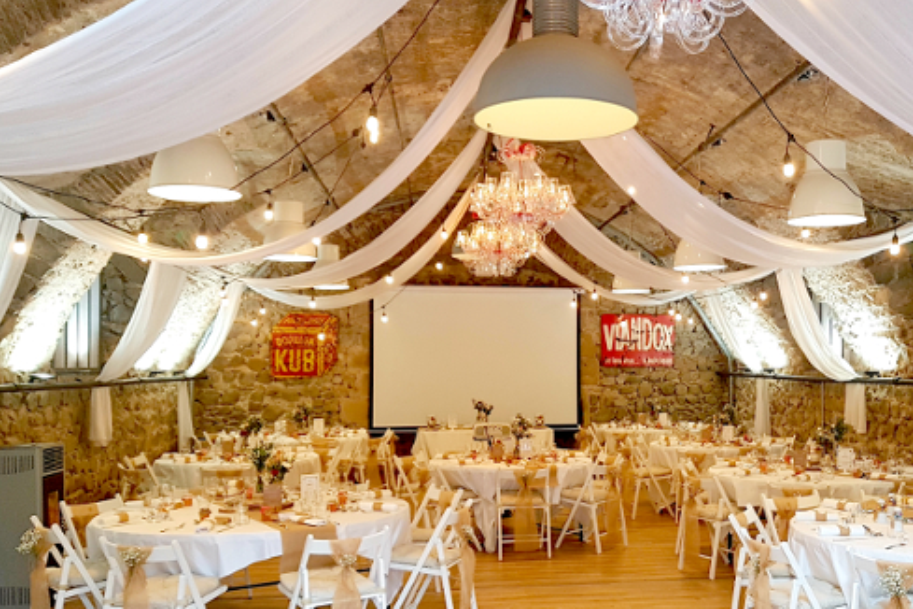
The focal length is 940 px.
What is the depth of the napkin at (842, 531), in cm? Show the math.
Endpoints: (817, 530), (866, 529)
True span ≈ 27.3 cm
Span in pixels = √((866 - 817)² + (530 - 529)²) = 49 px
Depth = focal length · true span / span in pixels = 940 · 27.3 / 49 = 523.7 cm
